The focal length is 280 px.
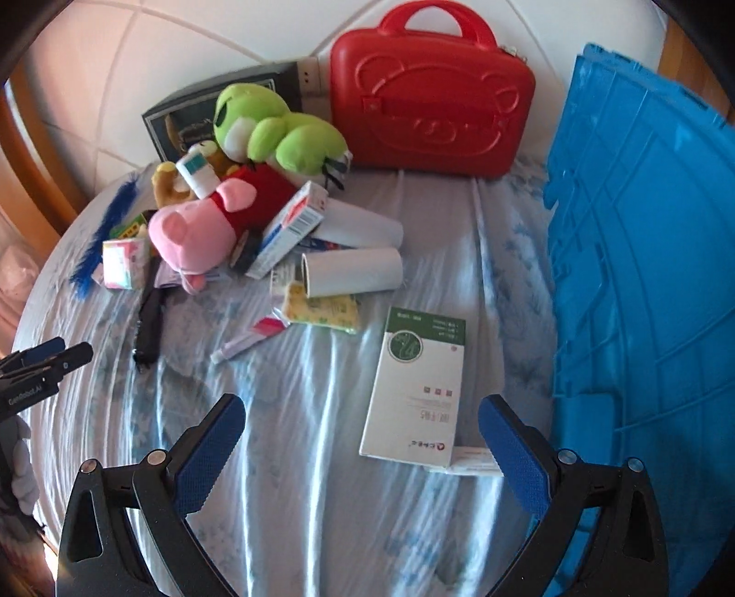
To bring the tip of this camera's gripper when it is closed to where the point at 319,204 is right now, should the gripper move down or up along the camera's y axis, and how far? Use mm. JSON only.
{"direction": "up", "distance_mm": 136}

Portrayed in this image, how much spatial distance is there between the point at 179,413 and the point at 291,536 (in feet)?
0.563

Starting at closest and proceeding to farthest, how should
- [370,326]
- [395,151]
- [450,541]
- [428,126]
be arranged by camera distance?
[450,541] → [370,326] → [428,126] → [395,151]

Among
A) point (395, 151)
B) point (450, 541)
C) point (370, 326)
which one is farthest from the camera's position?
point (395, 151)

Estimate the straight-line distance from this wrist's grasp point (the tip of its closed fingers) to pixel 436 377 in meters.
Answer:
0.123

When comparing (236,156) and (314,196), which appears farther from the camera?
(236,156)

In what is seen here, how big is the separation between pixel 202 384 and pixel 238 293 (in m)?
0.116

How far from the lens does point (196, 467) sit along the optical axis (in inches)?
2.67

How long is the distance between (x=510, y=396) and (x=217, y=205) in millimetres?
377

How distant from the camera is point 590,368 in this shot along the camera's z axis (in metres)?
0.146

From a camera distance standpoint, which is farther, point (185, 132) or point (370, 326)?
point (185, 132)

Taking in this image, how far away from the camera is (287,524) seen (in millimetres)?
200

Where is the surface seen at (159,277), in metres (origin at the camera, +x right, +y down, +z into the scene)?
(-0.259, -0.046, 0.295)

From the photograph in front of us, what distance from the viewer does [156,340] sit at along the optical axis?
0.891 ft

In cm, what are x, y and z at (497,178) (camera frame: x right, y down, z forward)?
(23.8, -23.6, 41.7)

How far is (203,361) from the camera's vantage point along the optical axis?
0.907 feet

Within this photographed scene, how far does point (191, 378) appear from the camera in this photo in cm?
26.6

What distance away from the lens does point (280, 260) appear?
1.034 feet

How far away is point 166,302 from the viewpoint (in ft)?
1.022

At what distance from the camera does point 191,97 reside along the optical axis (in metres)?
0.292

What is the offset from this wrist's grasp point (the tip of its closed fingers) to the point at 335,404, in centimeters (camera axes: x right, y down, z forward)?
(-2.6, 4.9, 12.6)

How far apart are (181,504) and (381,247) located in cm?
28.1

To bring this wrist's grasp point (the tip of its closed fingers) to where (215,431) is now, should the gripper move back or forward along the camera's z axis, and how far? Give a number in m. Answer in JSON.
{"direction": "back", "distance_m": 0.045}

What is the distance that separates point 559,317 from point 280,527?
370mm

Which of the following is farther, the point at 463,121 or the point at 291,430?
the point at 463,121

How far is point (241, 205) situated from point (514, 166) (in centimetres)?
50.4

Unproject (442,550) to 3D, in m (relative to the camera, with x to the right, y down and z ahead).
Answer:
(0.074, 0.217, 0.184)
